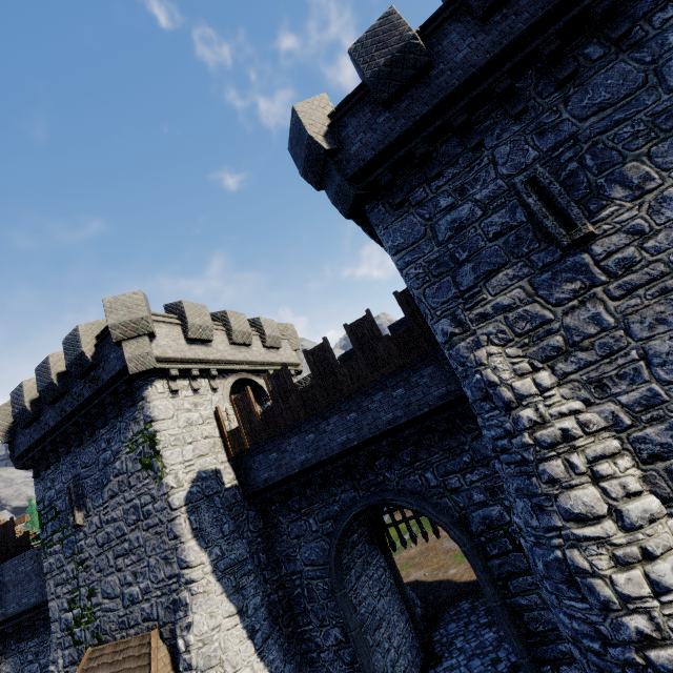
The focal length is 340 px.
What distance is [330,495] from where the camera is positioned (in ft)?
39.7

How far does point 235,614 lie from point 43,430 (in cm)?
1176

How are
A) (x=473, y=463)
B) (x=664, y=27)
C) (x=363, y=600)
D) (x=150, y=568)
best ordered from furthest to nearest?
1. (x=363, y=600)
2. (x=150, y=568)
3. (x=473, y=463)
4. (x=664, y=27)

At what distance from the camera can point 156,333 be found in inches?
527

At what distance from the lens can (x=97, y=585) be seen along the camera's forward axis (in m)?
12.9

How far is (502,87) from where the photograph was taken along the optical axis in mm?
7191

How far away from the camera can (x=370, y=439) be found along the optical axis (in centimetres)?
1111

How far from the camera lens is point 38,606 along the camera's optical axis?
54.6ft

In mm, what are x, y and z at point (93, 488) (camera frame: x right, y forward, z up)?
(-9851, 13617, -6149)

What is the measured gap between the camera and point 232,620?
10367 mm

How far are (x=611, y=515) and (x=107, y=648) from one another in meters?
16.4

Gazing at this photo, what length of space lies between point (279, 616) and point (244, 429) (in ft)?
21.9

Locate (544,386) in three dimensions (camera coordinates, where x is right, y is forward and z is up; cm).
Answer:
(401, 649, -96)

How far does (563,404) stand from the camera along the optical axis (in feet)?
20.9

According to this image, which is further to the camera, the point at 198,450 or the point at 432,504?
the point at 198,450

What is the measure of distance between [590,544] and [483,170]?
753 centimetres

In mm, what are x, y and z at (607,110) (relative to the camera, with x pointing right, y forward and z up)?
(5281, 6562, 4399)

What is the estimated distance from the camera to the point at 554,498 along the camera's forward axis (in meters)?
6.05

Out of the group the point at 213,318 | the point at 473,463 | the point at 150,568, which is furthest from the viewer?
the point at 213,318

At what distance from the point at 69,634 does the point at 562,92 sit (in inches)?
934

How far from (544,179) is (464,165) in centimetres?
174

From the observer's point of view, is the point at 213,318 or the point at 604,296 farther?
the point at 213,318

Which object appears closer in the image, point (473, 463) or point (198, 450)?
point (473, 463)
